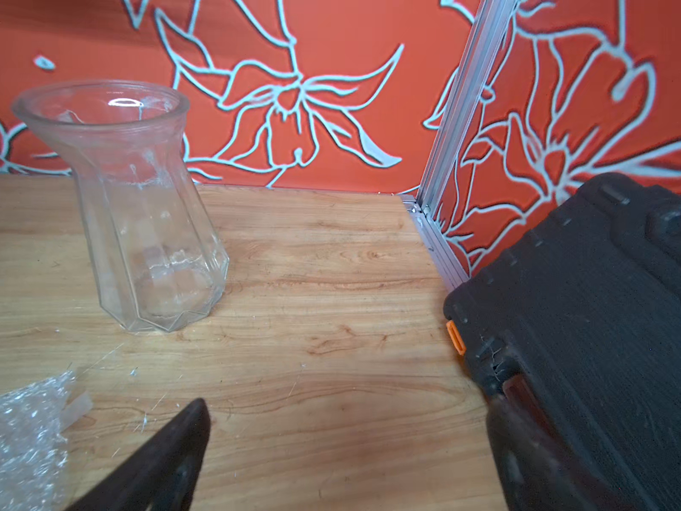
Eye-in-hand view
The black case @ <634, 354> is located twenty centimetres from the end effector's fingertips.
